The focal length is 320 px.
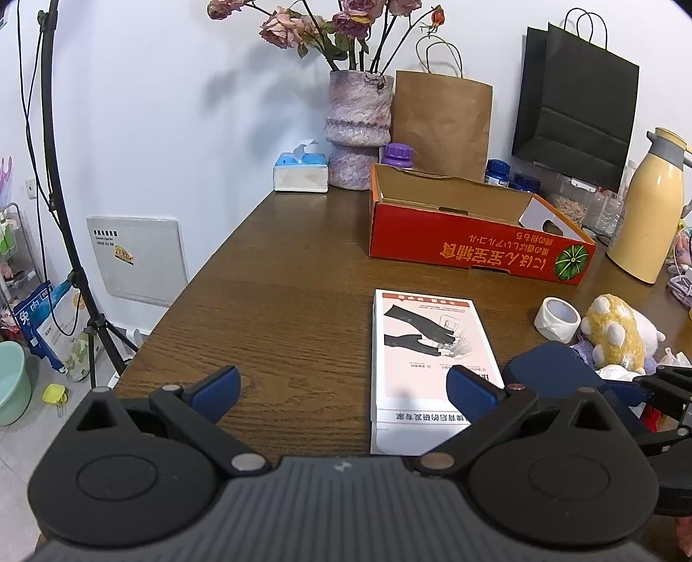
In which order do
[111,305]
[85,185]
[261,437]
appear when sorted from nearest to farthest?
[261,437] → [85,185] → [111,305]

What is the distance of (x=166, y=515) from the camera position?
0.125 ft

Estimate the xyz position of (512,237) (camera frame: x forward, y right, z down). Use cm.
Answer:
(35.7, 20.8, -6.3)

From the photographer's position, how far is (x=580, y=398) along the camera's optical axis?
7.4 cm

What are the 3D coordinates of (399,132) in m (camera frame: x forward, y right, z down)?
(0.603, 0.114, -0.321)

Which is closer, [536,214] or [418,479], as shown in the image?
[418,479]

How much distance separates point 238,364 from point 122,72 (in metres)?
0.907

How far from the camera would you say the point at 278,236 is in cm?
42.6

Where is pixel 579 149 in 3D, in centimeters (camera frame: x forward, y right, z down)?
(49.6, 49.4, -29.2)

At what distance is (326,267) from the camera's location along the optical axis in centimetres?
36.9

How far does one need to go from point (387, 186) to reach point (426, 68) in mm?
303

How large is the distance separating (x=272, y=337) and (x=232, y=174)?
618mm

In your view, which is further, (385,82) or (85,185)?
(85,185)

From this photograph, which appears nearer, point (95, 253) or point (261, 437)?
point (261, 437)

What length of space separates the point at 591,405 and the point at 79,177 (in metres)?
1.242

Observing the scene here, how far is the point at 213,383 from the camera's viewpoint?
0.368 feet

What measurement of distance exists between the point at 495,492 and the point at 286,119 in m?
0.761

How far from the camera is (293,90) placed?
0.619m

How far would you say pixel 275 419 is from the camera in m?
0.200

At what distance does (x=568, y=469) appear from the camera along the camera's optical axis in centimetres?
4.7

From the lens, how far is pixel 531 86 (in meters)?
0.493

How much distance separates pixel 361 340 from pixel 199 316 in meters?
0.151

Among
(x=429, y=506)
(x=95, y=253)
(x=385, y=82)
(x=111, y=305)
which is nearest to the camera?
(x=429, y=506)
